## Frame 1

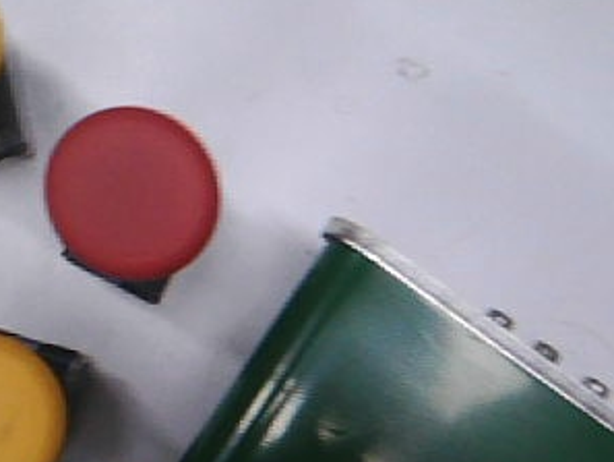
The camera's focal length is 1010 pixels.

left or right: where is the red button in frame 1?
Left.

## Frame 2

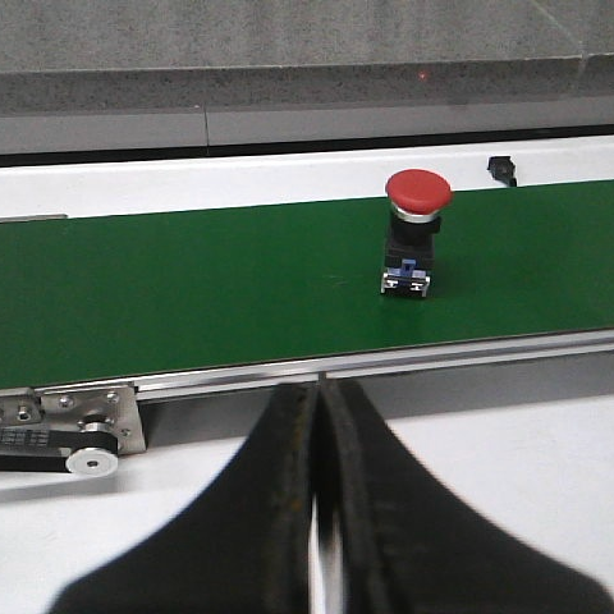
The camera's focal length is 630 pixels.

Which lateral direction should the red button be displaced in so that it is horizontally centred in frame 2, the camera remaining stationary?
Left.

